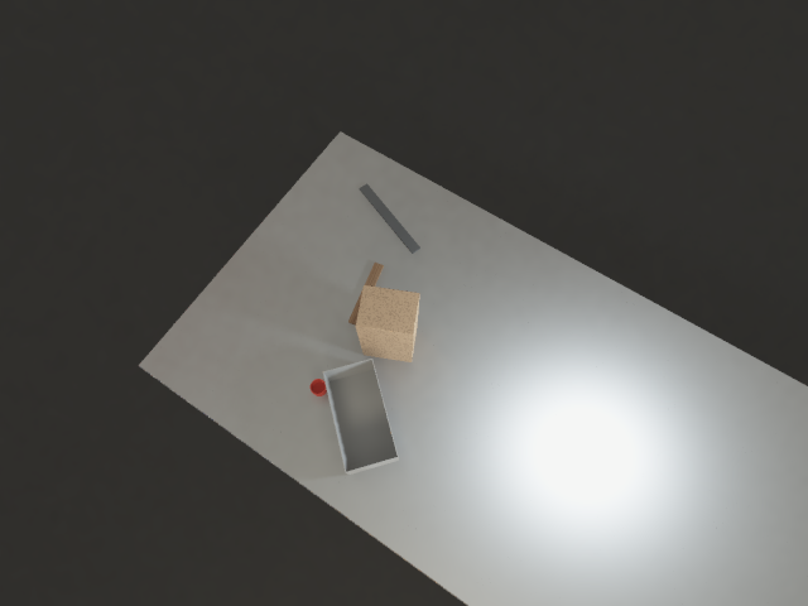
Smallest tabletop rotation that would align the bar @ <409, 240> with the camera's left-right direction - 54 deg
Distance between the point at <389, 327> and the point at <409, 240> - 359 millimetres
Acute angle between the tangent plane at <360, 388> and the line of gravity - 90 deg
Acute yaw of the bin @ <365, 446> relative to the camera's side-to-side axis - 74 deg
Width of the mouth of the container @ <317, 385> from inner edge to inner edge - 31 millimetres
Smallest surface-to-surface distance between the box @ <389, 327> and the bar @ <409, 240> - 185 millimetres
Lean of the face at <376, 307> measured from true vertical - 90 deg
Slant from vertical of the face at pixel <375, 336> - 0 deg
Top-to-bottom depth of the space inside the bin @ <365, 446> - 86 millimetres
